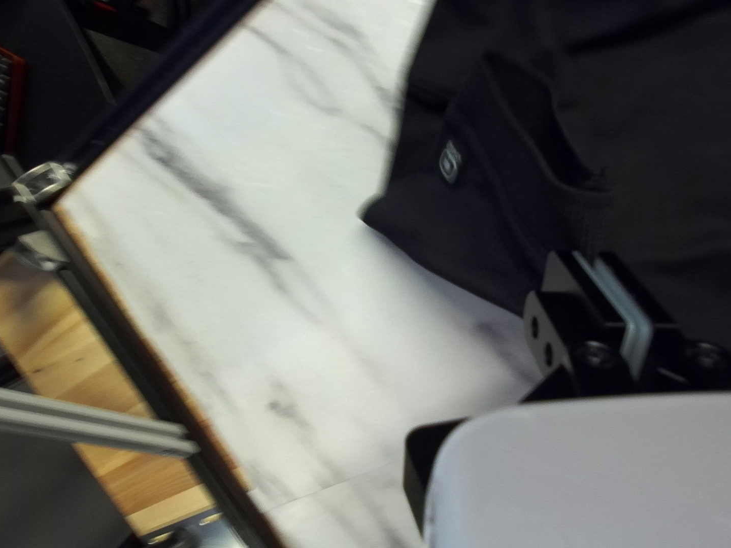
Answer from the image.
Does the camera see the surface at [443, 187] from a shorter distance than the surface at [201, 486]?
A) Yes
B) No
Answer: A) Yes
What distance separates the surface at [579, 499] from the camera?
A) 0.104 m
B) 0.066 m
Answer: B) 0.066 m
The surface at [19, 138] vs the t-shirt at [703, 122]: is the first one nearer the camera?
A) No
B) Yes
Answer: A) No
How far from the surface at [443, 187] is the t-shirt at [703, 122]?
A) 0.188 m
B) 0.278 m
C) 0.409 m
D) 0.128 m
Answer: D) 0.128 m
